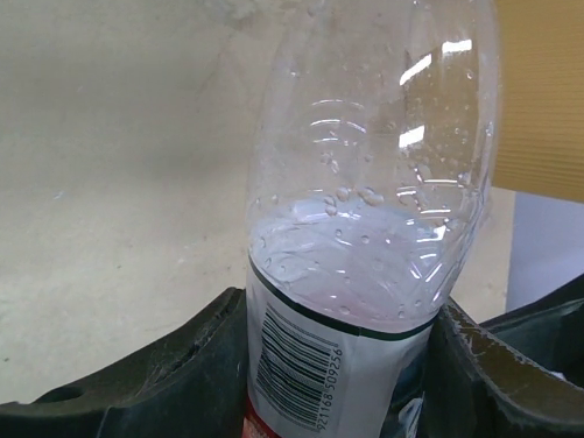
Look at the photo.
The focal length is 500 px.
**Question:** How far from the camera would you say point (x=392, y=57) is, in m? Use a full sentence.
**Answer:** The camera sees point (x=392, y=57) at a depth of 0.111 m.

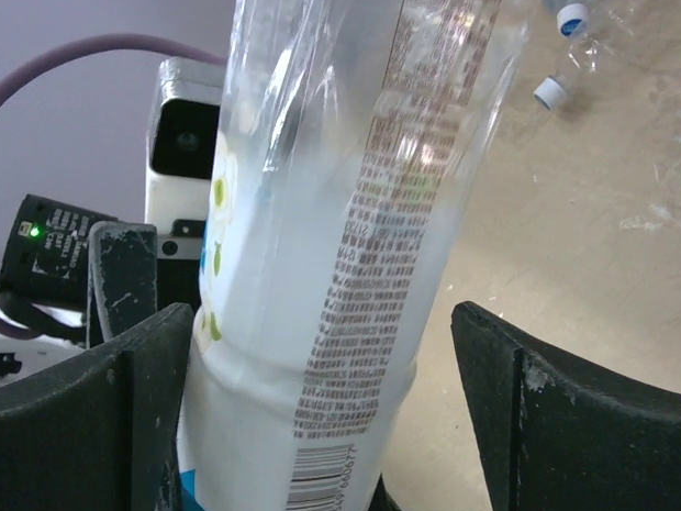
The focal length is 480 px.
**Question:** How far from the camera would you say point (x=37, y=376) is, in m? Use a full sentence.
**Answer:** The camera sees point (x=37, y=376) at a depth of 0.087 m.

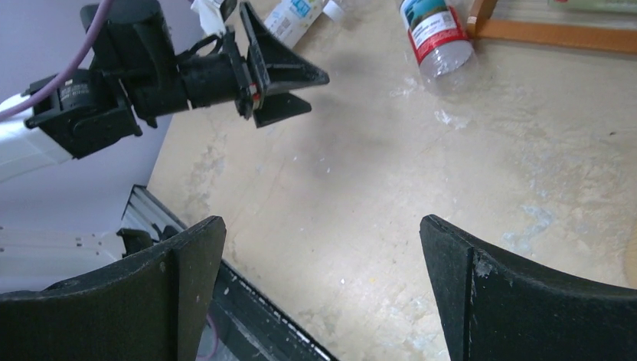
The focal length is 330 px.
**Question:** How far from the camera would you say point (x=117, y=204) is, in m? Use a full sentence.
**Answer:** The camera sees point (x=117, y=204) at a depth of 0.822 m.

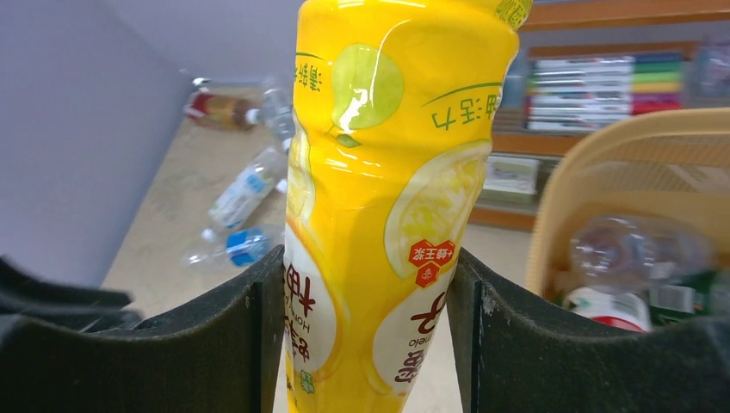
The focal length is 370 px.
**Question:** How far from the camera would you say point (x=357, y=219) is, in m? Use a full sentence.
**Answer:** The camera sees point (x=357, y=219) at a depth of 0.097 m.

